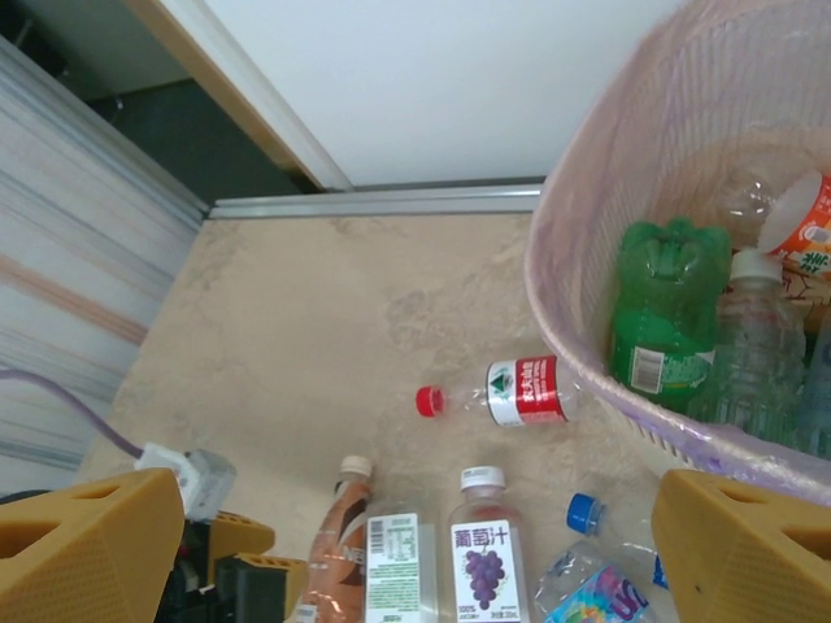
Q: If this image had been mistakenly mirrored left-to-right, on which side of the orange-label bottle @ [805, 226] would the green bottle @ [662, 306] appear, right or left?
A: right
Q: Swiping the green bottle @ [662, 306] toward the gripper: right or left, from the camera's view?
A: left
